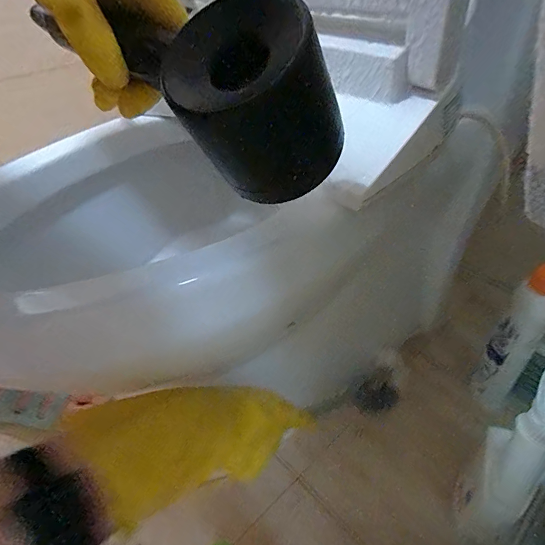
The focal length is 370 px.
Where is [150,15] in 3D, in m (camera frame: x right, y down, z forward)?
(-0.072, -0.154, 0.246)

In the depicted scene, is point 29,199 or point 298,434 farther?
point 298,434

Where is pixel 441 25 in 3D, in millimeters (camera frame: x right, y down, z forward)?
(114, -162, 249)

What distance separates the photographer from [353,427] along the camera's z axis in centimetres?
54.8

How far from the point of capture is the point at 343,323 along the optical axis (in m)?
0.65

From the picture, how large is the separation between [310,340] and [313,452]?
189mm

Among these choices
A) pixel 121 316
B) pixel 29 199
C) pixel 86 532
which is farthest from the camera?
pixel 29 199

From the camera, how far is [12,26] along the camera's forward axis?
1.39m

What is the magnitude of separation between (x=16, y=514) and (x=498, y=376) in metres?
0.57

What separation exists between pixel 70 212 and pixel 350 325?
0.45 meters

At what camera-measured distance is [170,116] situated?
491mm

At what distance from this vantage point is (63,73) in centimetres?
148.8

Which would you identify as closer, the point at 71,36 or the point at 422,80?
the point at 71,36

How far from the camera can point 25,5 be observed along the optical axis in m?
1.38

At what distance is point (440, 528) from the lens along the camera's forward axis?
16.99 inches

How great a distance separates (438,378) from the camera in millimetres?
559

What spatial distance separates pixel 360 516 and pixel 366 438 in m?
0.11

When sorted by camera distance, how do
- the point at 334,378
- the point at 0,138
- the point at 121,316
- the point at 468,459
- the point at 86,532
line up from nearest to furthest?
the point at 86,532 < the point at 121,316 < the point at 468,459 < the point at 334,378 < the point at 0,138

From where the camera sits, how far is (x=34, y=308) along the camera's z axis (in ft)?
1.10

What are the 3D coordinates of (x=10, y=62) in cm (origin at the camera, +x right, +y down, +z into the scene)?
(-88.5, -70.9, 142.8)

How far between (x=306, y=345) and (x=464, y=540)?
1.165 feet

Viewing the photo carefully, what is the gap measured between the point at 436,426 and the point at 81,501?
0.48 metres

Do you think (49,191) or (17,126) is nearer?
(49,191)
